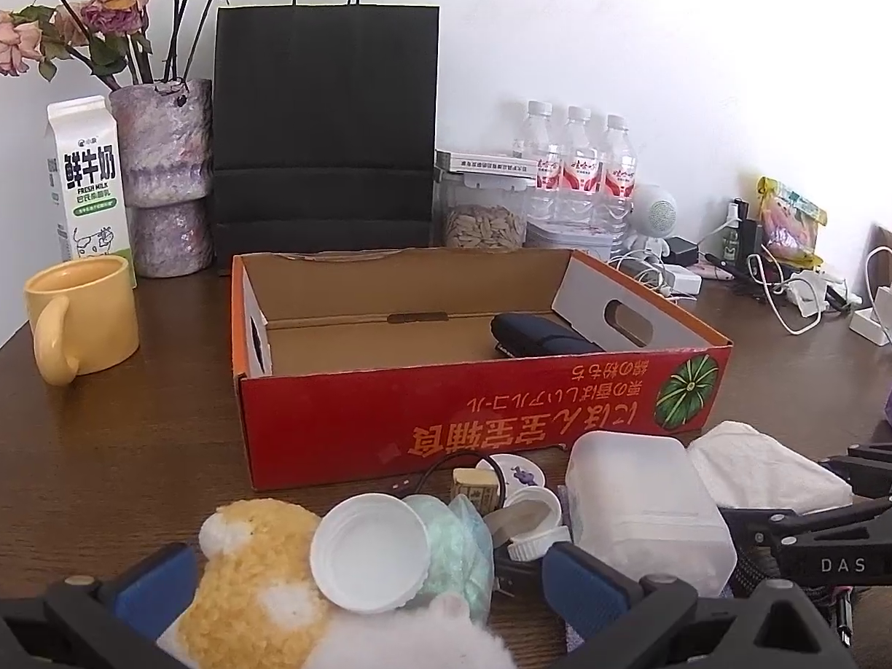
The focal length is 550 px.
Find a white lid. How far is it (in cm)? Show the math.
Position in the image: (369, 552)
Endpoints: (310, 566), (430, 542)
Size in pixels = √((430 − 310)² + (566 − 542)²) = 122 px
True size ≈ 4.1 cm
Distance = focal length × true size / size in pixels = 550 × 4.1 / 122 = 18.5 cm
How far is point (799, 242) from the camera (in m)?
0.731
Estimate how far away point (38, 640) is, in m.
0.076
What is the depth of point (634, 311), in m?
0.417
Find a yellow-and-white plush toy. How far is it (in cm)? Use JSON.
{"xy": [257, 604], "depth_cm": 16.0}
